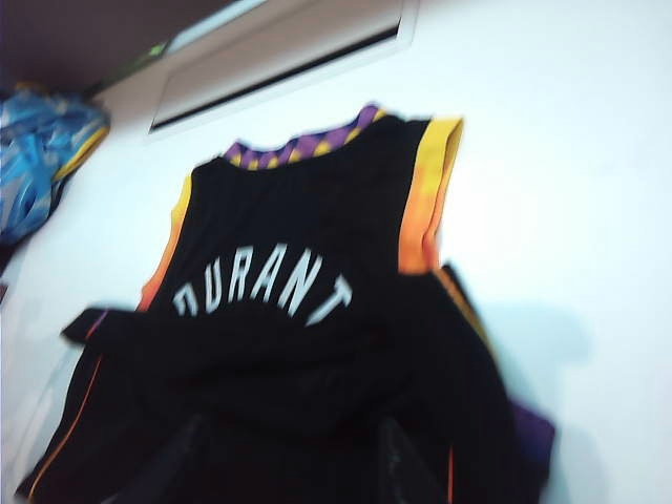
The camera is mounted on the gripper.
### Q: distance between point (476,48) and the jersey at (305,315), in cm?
About 21.6 cm.

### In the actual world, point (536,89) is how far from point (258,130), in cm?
About 26.0 cm.

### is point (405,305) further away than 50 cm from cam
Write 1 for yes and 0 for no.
0

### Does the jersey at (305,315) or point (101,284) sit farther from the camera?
Point (101,284).

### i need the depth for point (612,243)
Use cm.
About 22.6 cm.

